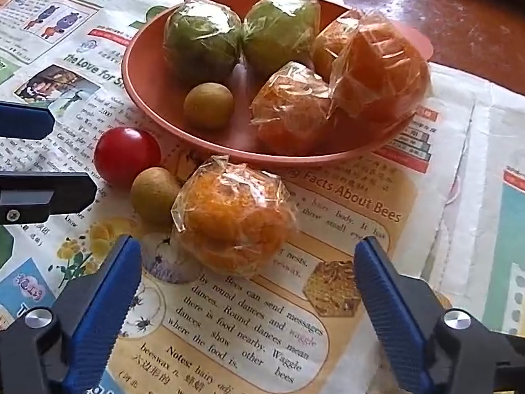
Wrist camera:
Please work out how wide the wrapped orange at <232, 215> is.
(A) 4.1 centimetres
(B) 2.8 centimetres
A
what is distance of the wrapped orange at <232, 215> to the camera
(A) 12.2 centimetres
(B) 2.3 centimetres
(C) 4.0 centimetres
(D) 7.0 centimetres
A
